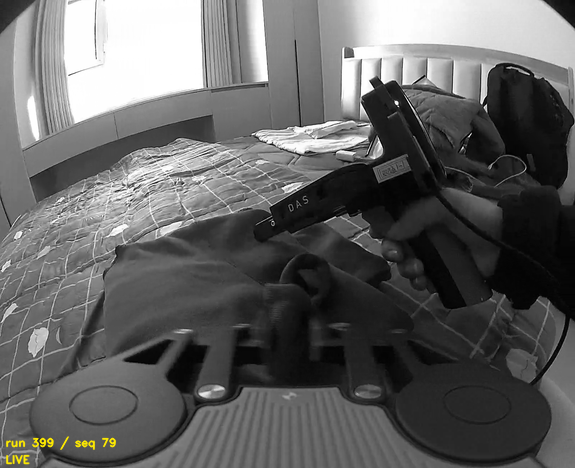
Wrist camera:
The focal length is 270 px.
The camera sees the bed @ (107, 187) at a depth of 77.8 cm.
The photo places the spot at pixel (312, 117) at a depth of 213.1 cm.
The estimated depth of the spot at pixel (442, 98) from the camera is 58.5 cm.
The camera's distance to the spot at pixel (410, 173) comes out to 16.2 cm.
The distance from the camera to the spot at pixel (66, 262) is 37.5 cm.
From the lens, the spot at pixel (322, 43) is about 179.4 cm away.
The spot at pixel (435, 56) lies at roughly 97.9 cm from the camera.
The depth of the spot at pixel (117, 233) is 44.7 cm.
